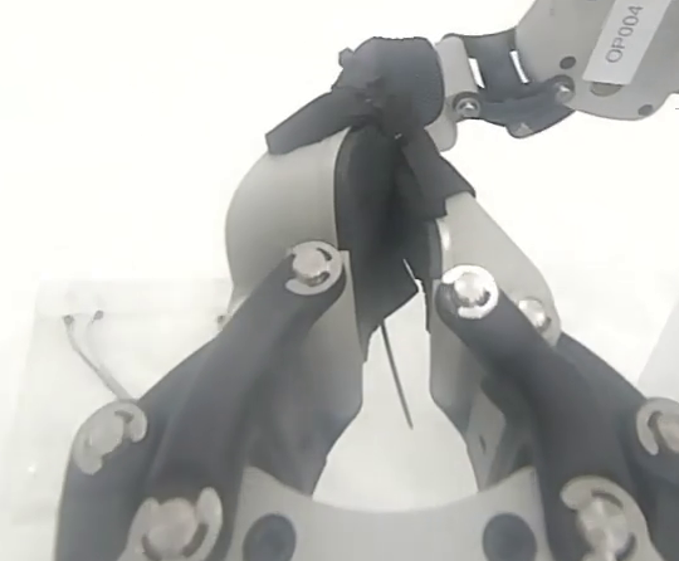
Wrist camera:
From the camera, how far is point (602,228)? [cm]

approximately 43.8 cm

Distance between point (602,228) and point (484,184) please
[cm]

approximately 10.8 cm

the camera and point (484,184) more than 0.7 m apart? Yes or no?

no

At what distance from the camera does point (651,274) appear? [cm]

approximately 43.3 cm

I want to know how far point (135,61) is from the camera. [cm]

approximately 38.6 cm

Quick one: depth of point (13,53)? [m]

approximately 0.367 m

